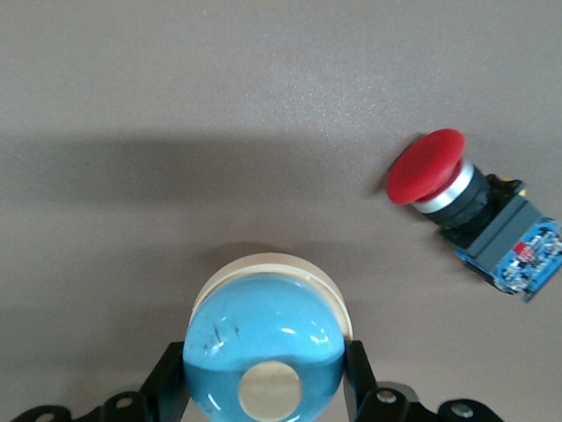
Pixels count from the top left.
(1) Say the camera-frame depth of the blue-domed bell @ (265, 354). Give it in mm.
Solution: It's 121 mm away.
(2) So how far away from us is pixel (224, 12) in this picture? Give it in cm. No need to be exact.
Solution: 16 cm.
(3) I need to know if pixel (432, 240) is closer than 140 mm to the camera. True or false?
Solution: false
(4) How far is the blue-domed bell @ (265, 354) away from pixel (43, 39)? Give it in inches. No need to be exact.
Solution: ~6 in
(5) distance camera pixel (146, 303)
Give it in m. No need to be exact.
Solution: Pixel (146, 303) sits about 0.19 m away.
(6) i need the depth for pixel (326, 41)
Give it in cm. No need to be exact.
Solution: About 17 cm.
